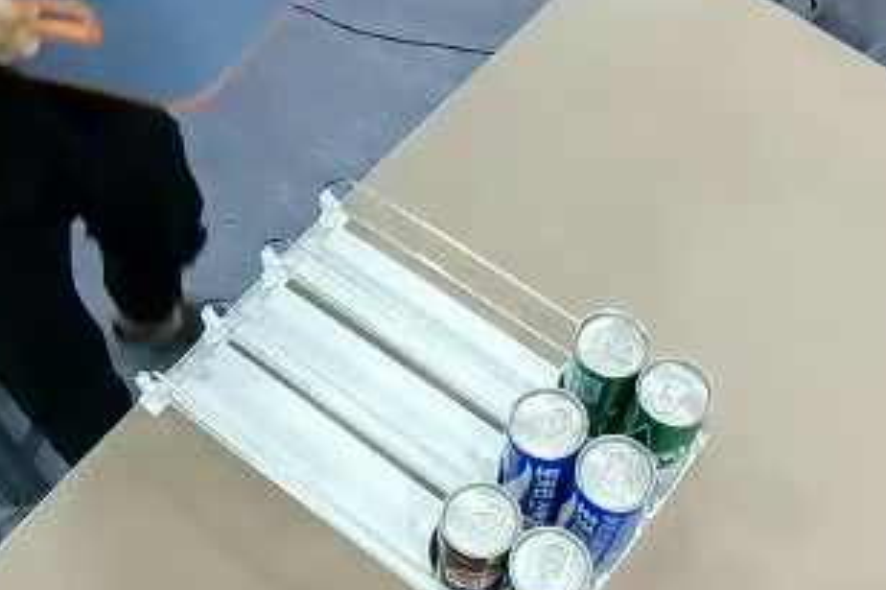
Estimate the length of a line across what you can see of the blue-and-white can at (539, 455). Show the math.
Actual size ≈ 4.6 cm
Edges: (506, 444), (575, 467)
Apparent size = √((575 - 506)² + (467 - 444)²) = 73 px
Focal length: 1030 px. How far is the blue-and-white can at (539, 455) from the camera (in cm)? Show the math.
Depth = focal length · actual size / apparent size = 1030 · 4.6 / 73 = 64.9 cm
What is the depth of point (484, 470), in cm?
78.1
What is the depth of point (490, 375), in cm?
81.5
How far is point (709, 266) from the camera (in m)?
0.840
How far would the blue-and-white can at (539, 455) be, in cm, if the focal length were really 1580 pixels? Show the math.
Depth = focal length · actual size / apparent size = 1580 · 4.6 / 73 = 99.6 cm
